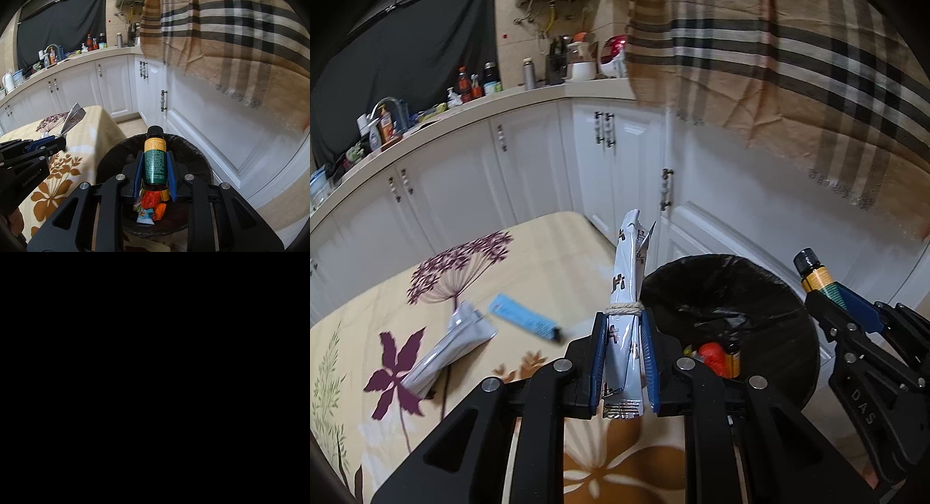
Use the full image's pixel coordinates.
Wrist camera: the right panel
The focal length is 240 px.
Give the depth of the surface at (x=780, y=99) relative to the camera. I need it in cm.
21.2 centimeters or so.

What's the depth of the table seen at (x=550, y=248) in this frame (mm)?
About 262 millimeters.

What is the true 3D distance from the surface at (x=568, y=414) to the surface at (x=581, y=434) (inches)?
Roughly 3.7 inches in a straight line.

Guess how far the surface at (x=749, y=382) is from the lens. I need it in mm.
Approximately 64 millimeters.

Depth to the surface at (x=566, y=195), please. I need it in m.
Somewhere near 1.126 meters.

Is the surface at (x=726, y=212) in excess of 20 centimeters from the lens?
Yes.

